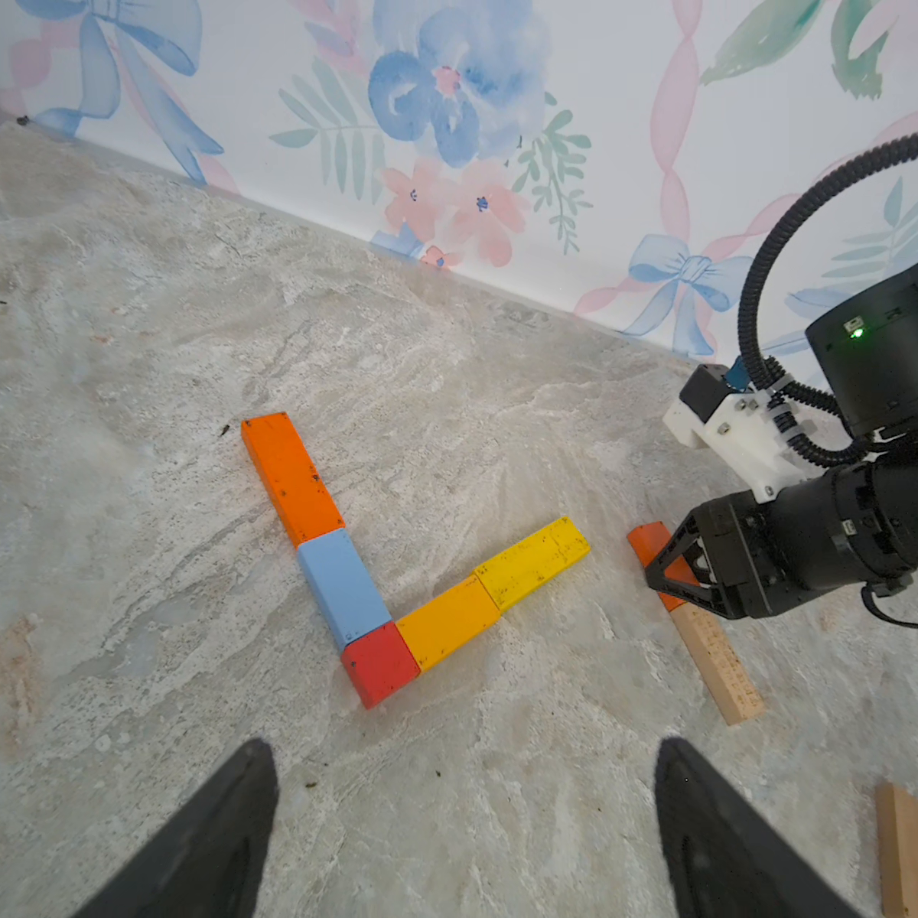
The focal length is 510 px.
Is 10 inches more than the distance from the fingertips to the red brick located at 380,664?
[A] Yes
[B] No
Answer:
[A] Yes
